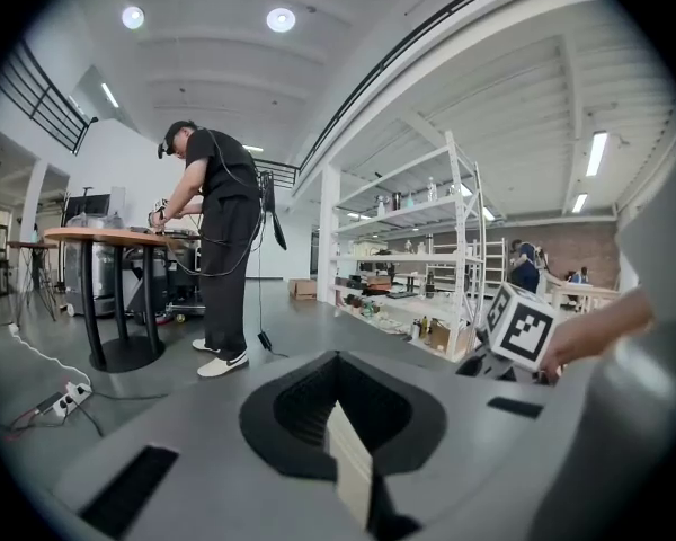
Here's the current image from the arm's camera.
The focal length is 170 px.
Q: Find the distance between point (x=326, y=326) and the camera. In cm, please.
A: About 168 centimetres from the camera.
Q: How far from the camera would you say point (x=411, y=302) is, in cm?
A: Around 148 centimetres.
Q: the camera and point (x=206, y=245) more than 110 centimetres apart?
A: nope
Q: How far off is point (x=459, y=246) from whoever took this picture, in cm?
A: About 102 centimetres.
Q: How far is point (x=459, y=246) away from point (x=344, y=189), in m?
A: Close to 3.63 metres.
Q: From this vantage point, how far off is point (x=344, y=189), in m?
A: Roughly 4.05 metres.
